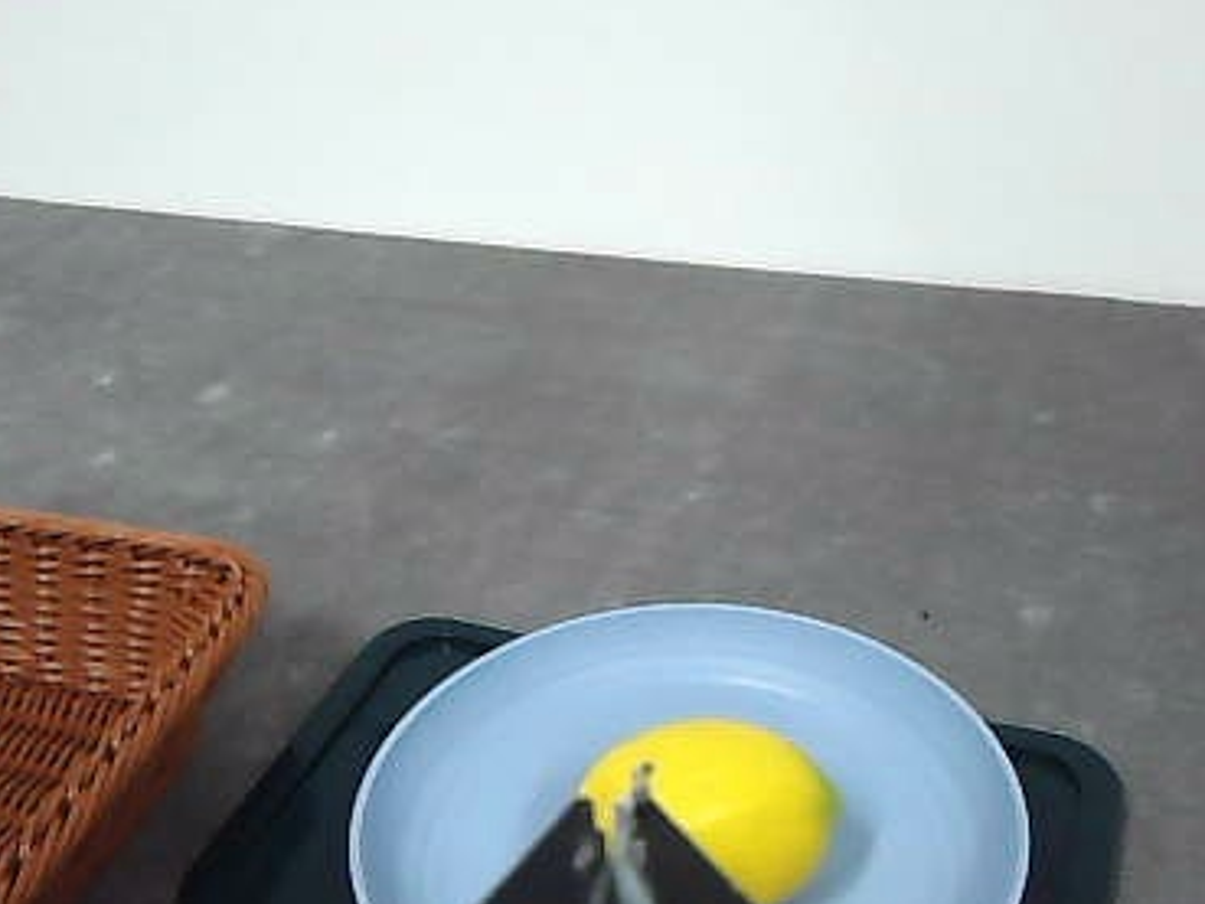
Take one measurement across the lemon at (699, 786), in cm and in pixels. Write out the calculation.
Actual span ≈ 6.5 cm
Edges: (617, 747), (826, 847)
Span in the image = √((826 - 617)² + (847 - 747)²) = 232 px
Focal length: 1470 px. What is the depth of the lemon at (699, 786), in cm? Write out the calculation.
Distance from the camera = focal length × actual span / span in the image = 1470 × 6.5 / 232 = 41.2 cm
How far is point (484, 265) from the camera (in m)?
0.830
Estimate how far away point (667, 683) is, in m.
0.504
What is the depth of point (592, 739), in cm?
48.9
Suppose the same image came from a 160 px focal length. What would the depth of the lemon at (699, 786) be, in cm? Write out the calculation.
Distance from the camera = focal length × actual span / span in the image = 160 × 6.5 / 232 = 4.5 cm
